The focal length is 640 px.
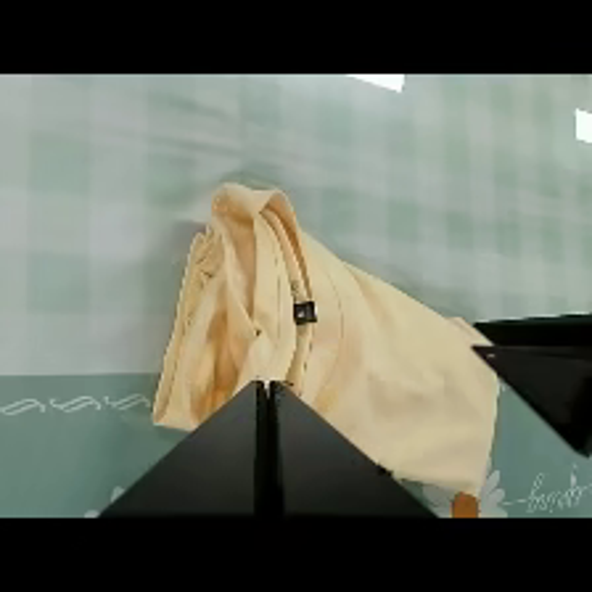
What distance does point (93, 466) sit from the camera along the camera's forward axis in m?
0.40

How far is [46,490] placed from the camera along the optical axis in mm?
383

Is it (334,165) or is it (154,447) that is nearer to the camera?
(154,447)

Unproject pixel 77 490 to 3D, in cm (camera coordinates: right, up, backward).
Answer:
(-12.3, -11.5, -39.4)

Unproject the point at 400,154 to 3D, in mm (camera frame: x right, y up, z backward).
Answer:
(115, 139, -584)

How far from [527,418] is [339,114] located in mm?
359

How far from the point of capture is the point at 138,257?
1.419 ft

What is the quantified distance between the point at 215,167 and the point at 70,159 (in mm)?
108

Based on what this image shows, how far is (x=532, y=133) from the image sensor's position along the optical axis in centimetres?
70.2

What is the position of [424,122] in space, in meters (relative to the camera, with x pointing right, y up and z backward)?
(0.142, 0.175, -0.606)

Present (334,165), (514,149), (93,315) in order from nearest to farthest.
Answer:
1. (93,315)
2. (334,165)
3. (514,149)

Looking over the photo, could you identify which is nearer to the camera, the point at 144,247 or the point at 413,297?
the point at 144,247

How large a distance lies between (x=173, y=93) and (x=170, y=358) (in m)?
0.19

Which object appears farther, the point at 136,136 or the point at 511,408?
the point at 511,408

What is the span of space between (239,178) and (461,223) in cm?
25.0

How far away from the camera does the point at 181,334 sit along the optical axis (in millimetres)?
431

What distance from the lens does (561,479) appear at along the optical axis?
2.182ft

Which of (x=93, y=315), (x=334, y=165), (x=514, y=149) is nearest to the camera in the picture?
(x=93, y=315)

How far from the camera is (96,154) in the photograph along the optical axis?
42.4 cm

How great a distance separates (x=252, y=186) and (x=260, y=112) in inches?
2.45

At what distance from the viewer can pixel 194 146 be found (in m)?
0.47

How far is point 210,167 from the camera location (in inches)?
18.56

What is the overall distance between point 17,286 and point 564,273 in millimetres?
578
